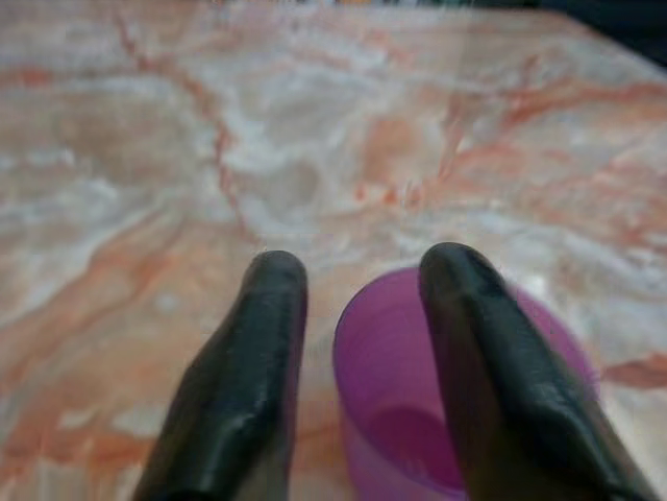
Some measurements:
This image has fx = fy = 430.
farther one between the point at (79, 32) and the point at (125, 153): point at (79, 32)
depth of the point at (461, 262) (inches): 3.7
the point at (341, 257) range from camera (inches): 10.6
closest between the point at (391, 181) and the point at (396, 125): point at (391, 181)
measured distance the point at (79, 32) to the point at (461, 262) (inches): 26.2
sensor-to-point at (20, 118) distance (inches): 14.9
